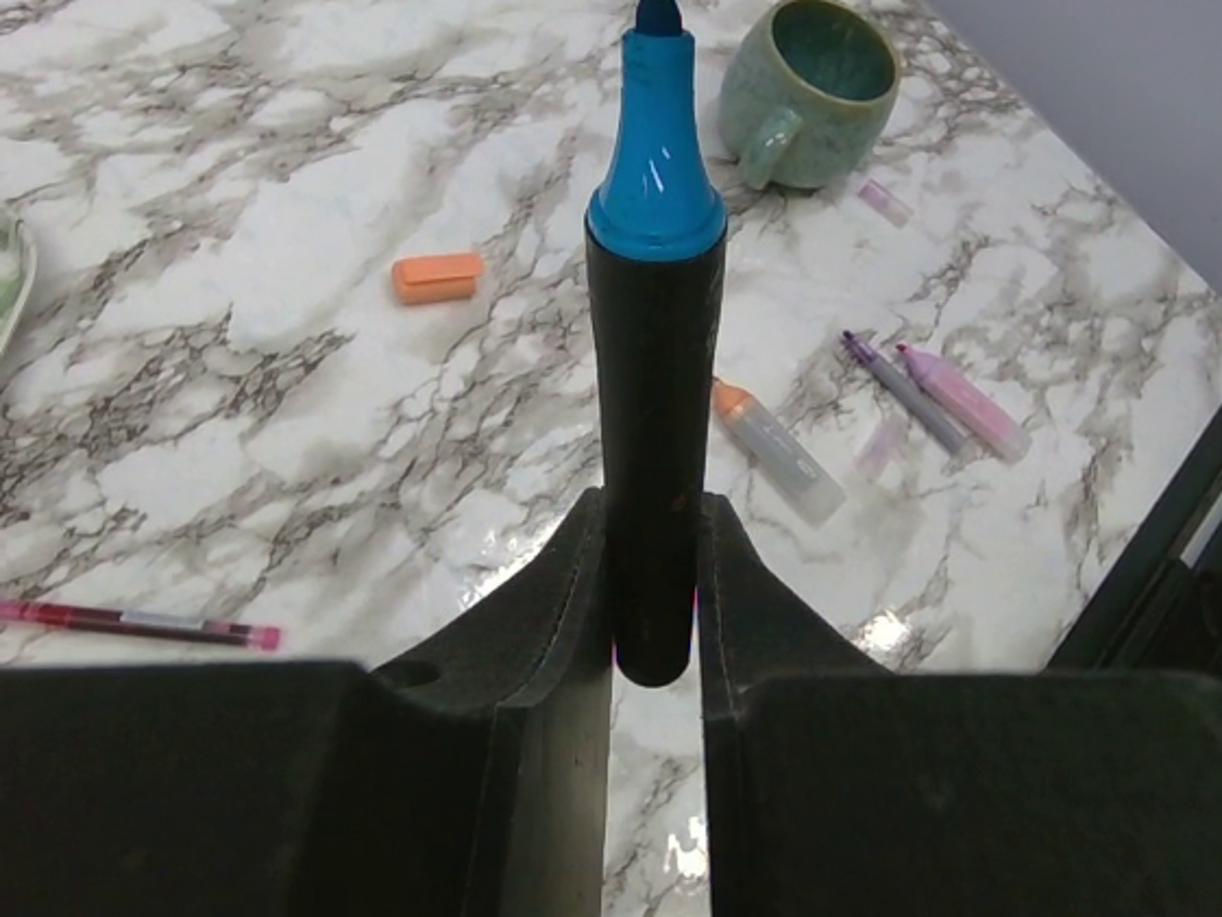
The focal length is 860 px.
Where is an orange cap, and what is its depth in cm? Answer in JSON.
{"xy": [443, 277], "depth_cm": 44.1}
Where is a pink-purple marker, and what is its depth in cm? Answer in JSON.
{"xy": [937, 375], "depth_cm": 52.7}
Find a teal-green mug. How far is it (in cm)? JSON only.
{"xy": [800, 136], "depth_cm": 51.2}
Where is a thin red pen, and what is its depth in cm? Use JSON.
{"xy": [79, 617], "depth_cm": 33.4}
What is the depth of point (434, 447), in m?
0.42
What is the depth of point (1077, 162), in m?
0.69
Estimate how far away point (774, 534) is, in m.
0.46
